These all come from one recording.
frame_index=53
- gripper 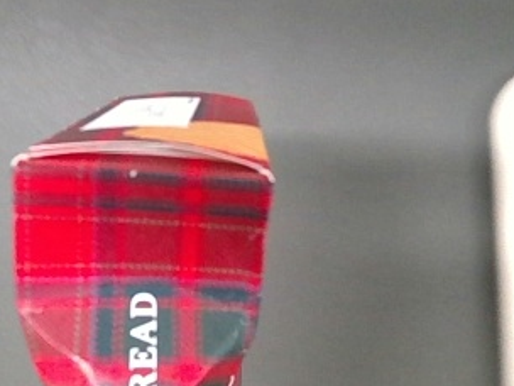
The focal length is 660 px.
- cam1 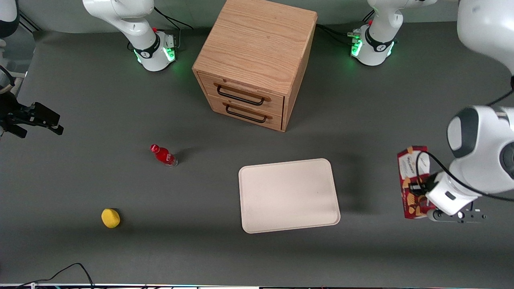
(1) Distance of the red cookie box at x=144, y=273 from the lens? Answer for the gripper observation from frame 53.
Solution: 9.8cm
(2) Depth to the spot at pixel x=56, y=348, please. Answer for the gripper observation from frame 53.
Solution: 9.7cm
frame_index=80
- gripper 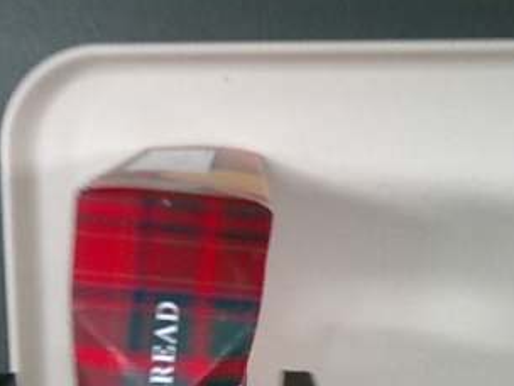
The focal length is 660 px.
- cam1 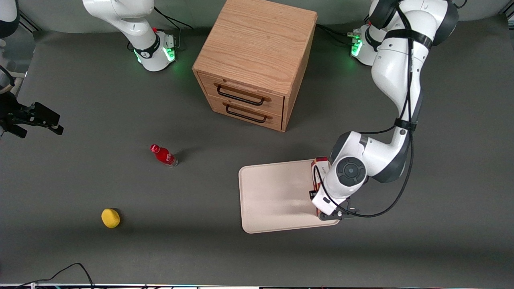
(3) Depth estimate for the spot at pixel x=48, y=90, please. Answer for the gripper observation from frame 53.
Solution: 38.6cm
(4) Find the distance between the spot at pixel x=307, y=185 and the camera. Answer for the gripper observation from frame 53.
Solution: 40.3cm
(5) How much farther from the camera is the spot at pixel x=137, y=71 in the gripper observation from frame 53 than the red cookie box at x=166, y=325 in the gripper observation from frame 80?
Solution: 26.5cm
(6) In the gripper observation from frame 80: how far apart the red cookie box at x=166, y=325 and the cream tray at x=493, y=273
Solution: 14.9cm
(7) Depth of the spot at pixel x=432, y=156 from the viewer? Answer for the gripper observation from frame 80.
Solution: 23.0cm
